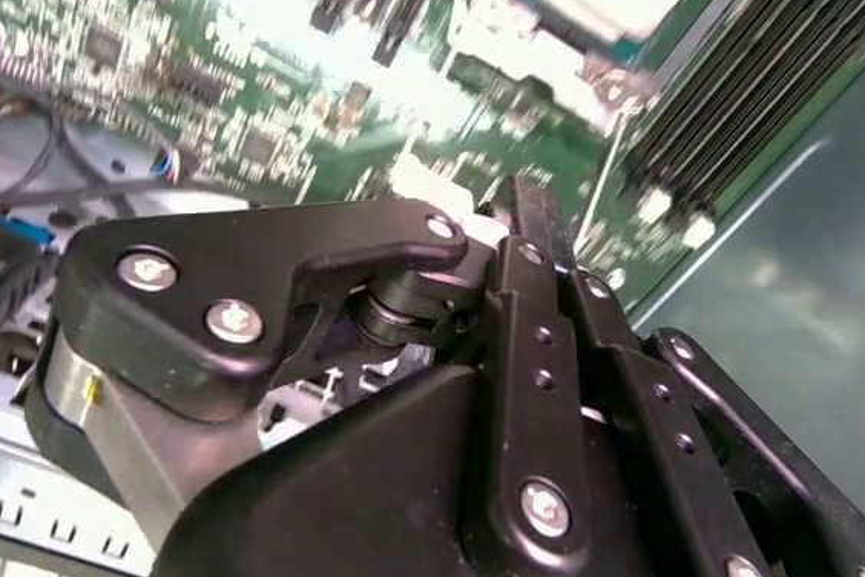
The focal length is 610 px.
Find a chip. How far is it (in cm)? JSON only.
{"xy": [101, 46], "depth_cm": 20.6}
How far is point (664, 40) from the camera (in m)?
0.196
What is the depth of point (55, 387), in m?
0.077
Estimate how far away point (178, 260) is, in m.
0.077
